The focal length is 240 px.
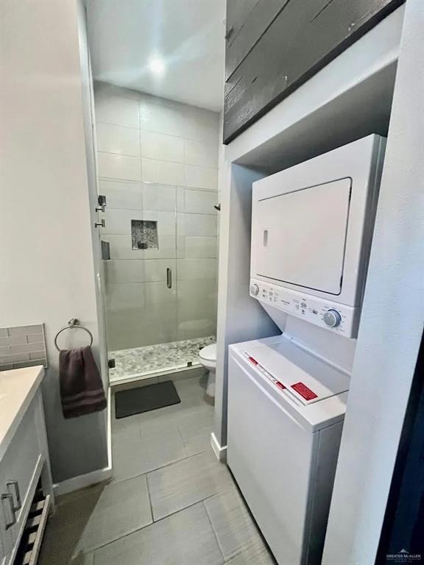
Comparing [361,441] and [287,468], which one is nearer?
[361,441]

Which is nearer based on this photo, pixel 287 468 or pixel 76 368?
pixel 287 468

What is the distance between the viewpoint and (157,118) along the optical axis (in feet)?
8.52

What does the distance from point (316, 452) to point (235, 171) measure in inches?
52.3

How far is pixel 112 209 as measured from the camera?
2580 millimetres

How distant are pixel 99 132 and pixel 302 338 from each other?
2687mm

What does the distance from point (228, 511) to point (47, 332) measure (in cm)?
138

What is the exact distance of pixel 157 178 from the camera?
2738 millimetres

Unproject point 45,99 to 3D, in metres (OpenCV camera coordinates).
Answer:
(-0.75, -0.82, 1.06)

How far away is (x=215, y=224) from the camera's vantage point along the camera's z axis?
309 cm

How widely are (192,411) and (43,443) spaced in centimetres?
114

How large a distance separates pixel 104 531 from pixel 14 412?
0.87m

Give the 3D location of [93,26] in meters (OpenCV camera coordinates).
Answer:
(-0.86, -1.85, 1.71)

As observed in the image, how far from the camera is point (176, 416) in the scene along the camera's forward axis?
2.00 m

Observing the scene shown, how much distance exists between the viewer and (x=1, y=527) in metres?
0.76

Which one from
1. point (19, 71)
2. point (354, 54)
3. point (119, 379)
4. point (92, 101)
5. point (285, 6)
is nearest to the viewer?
point (354, 54)

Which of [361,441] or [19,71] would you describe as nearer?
[361,441]

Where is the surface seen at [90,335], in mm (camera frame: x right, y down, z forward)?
(-655, 285, 1274)

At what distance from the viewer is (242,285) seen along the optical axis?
142 centimetres

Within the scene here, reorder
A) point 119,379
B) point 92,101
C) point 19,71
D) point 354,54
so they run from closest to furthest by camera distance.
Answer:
1. point 354,54
2. point 19,71
3. point 92,101
4. point 119,379

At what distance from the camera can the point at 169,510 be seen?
51.4 inches

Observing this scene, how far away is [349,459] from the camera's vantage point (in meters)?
0.69

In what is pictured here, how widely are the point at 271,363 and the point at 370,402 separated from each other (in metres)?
0.56
